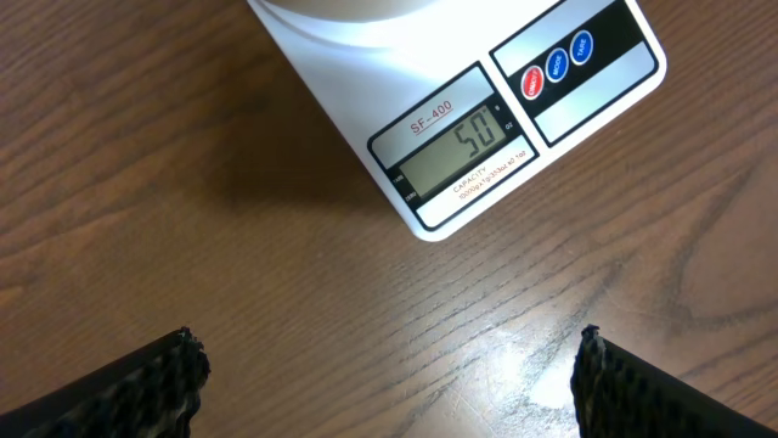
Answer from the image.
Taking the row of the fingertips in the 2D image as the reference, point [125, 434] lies below it.
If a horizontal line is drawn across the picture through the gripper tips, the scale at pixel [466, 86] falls above it.
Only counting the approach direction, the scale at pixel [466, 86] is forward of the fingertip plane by 12.8 cm.
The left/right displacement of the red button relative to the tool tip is 6.9 cm right.
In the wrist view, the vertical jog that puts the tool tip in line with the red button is 4.9 cm up.
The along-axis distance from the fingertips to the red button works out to 13.1 cm.
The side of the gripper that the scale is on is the right.
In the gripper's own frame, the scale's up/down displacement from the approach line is 4.6 cm up.
